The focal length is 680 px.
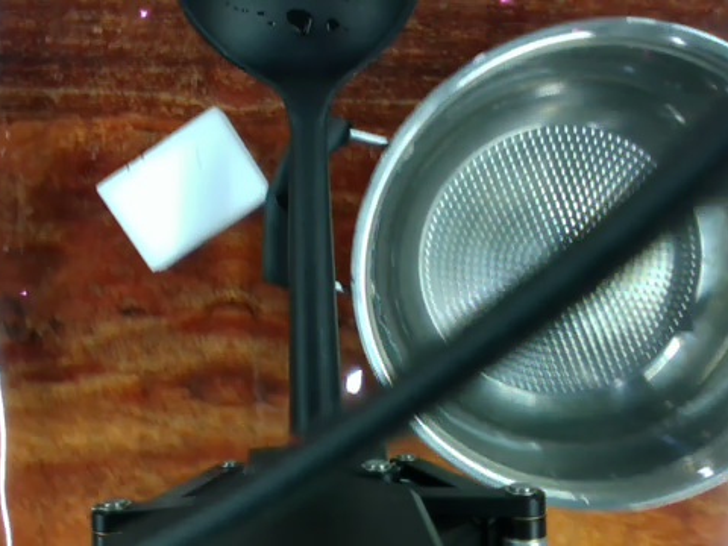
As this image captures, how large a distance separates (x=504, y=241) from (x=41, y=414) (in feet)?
1.198

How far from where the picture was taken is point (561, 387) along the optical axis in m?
0.491

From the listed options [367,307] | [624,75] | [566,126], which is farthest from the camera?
[566,126]

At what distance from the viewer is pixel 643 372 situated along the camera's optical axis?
48.8 centimetres

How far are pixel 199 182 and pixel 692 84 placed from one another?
31.5cm

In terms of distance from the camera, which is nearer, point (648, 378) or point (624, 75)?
point (624, 75)

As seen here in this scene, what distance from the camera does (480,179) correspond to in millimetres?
478

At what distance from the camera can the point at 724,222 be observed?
0.474 meters

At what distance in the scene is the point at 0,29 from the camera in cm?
48.1

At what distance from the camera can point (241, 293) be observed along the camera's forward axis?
49.9 centimetres

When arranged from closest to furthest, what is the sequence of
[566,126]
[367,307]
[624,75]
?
[367,307] < [624,75] < [566,126]

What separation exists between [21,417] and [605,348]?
0.432 m

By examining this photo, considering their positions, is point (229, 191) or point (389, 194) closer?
point (389, 194)

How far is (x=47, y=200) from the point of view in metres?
0.492

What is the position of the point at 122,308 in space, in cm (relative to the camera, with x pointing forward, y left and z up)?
(49.9, 17.9, -2.6)

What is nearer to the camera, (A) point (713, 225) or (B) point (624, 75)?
(B) point (624, 75)

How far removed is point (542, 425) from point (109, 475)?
0.320 m

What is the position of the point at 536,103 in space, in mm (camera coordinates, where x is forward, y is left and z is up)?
(461, -113, 111)

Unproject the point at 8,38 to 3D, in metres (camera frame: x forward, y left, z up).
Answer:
(0.482, 0.255, 0.168)

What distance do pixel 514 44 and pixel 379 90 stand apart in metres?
0.121

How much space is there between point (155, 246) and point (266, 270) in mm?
113

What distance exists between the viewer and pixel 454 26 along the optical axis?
0.483 m

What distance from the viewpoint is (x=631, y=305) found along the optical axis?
1.605 ft
